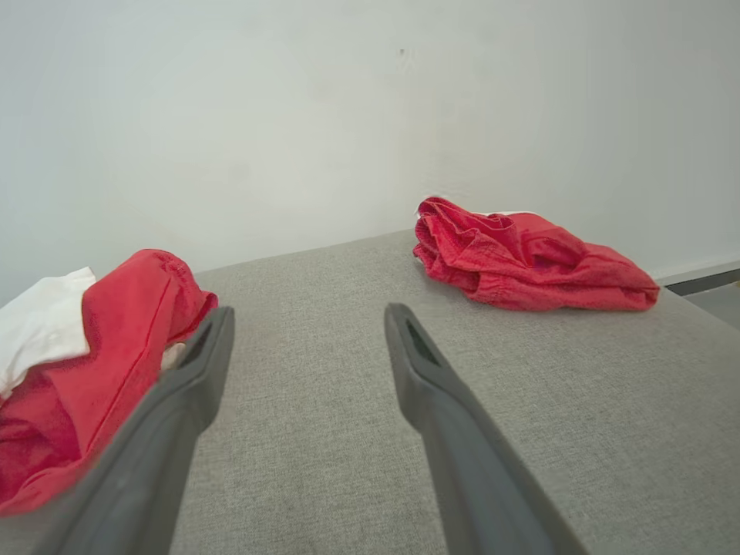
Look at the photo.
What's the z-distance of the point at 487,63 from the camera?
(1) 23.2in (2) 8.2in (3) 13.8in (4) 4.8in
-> 1
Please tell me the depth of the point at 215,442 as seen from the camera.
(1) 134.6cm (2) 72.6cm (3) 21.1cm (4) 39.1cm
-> 3
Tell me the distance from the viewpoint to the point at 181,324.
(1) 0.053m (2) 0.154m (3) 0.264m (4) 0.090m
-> 3
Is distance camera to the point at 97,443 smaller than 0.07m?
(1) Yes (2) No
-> 2
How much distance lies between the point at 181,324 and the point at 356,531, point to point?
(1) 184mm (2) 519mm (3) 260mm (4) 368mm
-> 1
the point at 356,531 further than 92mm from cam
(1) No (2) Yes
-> 2
